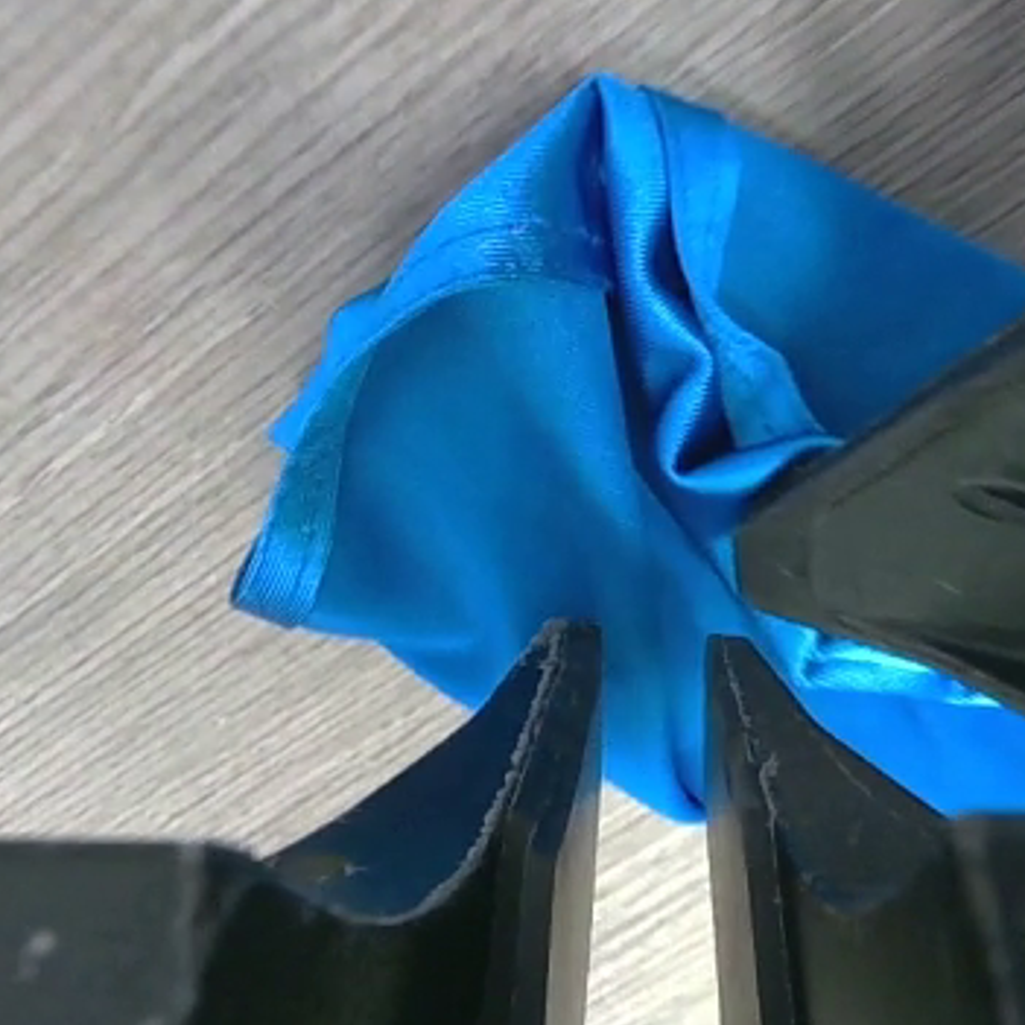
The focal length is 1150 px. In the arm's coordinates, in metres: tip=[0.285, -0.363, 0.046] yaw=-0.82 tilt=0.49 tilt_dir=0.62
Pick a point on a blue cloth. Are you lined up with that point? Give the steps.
Blue cloth: pixel (661, 308)
Spot straight below the gripper: (645, 623)
Gap right in the picture ~ 0.002 m
Gap up in the picture ~ 0.043 m
Picture right, in the arm's axes = (cos(yaw), sin(yaw)) = (cos(-0.82), sin(-0.82)) = (0.682, -0.731)
Picture up, in the arm's axes = (-sin(yaw), cos(yaw)) = (0.731, 0.682)
Move = gap right * picture right + gap up * picture up = 0.002 * (0.682, -0.731) + 0.043 * (0.731, 0.682) = (0.033, 0.028) m
Target = tip + move = (0.285, -0.363) + (0.033, 0.028) = (0.318, -0.335) m
Distance to move = sqrt(0.033**2 + 0.028**2) = 0.043 m
Lined up (within 0.02 m)? 0.043 >= 0.02, so no
